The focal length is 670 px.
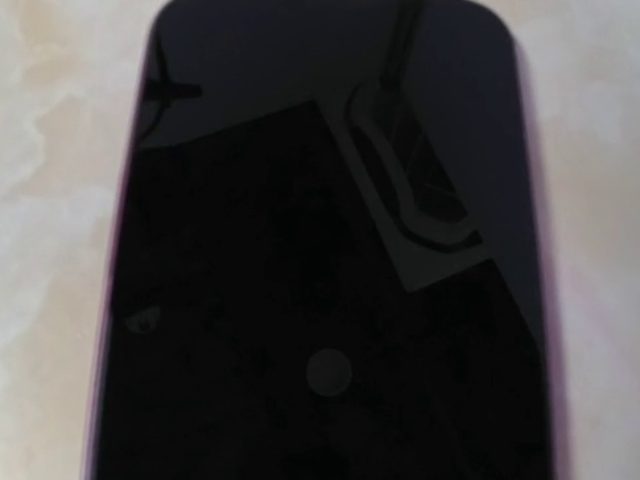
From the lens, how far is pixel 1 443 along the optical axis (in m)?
0.105

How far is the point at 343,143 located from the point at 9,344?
0.225ft

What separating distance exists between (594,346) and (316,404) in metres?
0.049

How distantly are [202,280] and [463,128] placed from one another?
0.054 metres

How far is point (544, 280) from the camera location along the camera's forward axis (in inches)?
4.52

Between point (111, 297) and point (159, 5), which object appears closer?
point (111, 297)

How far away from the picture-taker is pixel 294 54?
12.4 cm

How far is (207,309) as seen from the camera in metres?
0.104

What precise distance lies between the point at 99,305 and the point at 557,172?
0.087 meters

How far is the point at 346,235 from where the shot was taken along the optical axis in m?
0.110

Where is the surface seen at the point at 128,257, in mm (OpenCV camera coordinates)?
(-31, 3, 107)

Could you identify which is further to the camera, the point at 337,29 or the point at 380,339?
the point at 337,29

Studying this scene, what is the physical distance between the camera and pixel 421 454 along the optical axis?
0.097 meters

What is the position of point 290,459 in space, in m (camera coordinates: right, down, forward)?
(-0.004, 0.032, 0.096)

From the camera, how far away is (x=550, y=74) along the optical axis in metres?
0.131

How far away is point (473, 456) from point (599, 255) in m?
0.045

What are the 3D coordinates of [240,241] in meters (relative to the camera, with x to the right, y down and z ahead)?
(-0.013, 0.000, 0.109)

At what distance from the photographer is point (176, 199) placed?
0.366 feet

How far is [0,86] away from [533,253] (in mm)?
110

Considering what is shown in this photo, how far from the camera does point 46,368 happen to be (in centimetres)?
10.9

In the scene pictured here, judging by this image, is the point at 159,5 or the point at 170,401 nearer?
the point at 170,401
